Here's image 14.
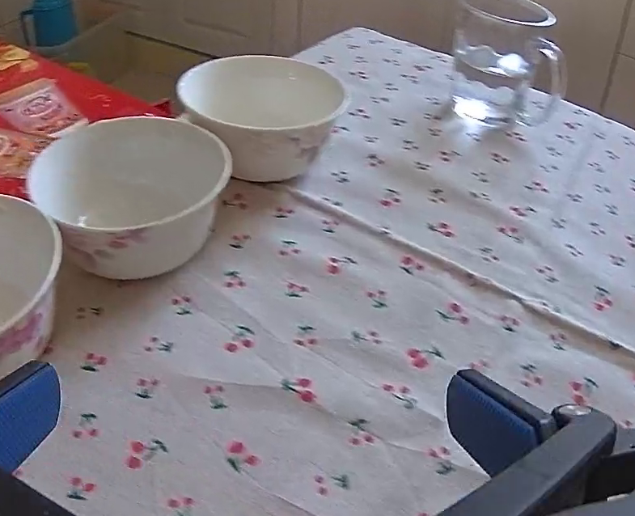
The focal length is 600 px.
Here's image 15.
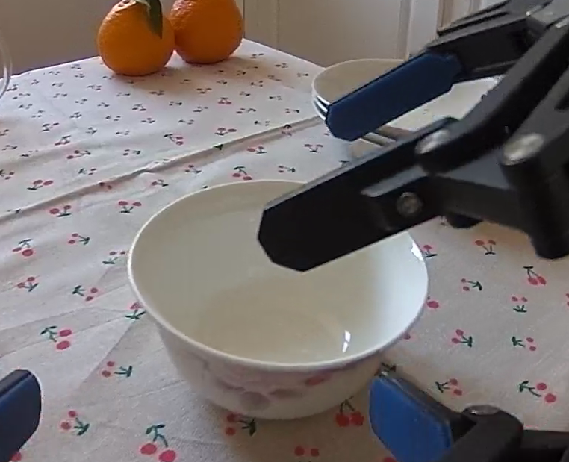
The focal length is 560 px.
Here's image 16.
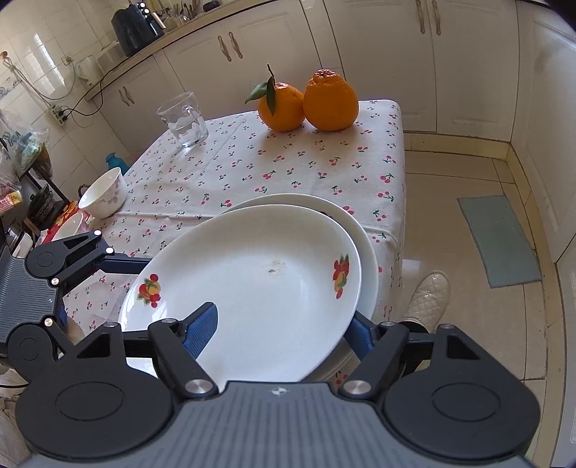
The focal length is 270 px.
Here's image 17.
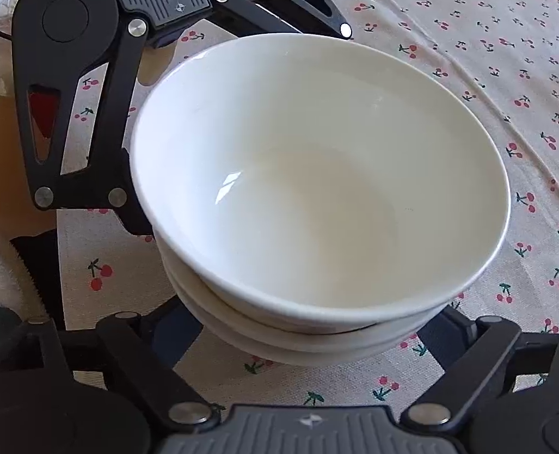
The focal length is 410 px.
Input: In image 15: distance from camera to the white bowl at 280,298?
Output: 24.3 centimetres
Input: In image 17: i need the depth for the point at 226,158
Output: 13.2 centimetres
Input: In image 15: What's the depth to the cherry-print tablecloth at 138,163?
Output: 37.6 centimetres
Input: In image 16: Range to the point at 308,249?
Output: 17.7 centimetres
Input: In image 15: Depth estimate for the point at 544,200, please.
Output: 8.1 centimetres
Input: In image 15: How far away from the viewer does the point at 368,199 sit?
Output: 12.1 centimetres
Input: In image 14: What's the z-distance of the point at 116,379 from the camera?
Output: 26.5 centimetres
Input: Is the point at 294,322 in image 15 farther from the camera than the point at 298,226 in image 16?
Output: Yes
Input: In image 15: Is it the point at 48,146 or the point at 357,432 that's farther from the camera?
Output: The point at 48,146
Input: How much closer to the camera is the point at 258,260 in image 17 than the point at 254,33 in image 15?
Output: 137.1 centimetres
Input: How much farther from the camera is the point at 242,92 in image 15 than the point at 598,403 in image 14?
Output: 23.3 centimetres
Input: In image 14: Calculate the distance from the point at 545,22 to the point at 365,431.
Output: 34.0 centimetres
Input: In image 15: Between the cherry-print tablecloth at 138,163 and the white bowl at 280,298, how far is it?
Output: 18.3 centimetres
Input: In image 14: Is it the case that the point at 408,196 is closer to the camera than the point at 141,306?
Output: No
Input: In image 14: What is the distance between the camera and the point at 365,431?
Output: 25.9 centimetres
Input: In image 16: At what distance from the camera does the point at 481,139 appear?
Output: 86.1 centimetres
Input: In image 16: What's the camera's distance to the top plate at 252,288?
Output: 17.9 centimetres
